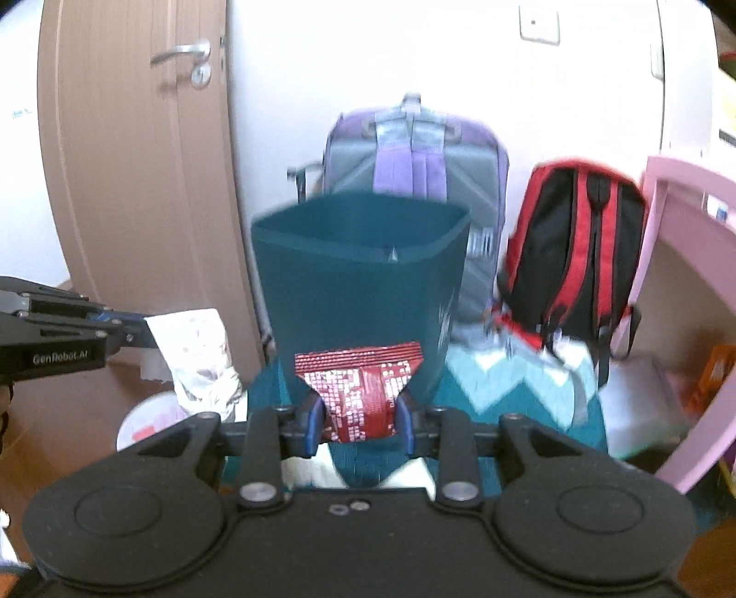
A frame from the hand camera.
Could you estimate how far the rug at pixel x=520, y=396 is from the camera? Measure in mm.
Answer:
about 520 mm
Which is closest to the camera between the brown door at pixel x=134, y=184 and the red snack wrapper at pixel x=361, y=391?
Answer:
the red snack wrapper
How much greater is the camera distance to point x=317, y=188 than to point x=455, y=32? Measure in mm.
Answer:
about 288 mm
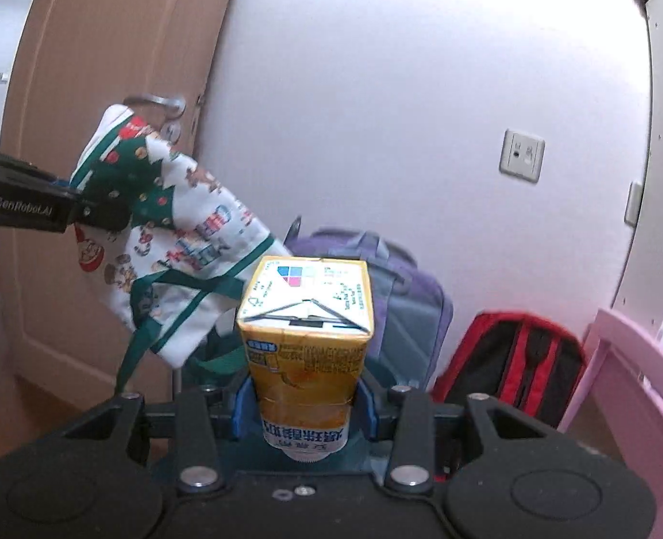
Could you estimate how far the yellow carton at pixel x=306, y=342 is from the camera? Measure in mm.
Answer:
about 104 mm
Which is closest to the camera between point x=311, y=490 and point x=555, y=204?
Answer:
point x=311, y=490
How much greater is the camera distance to point x=79, y=358 than to point x=156, y=128? Measure in mm.
Answer:
about 201 mm
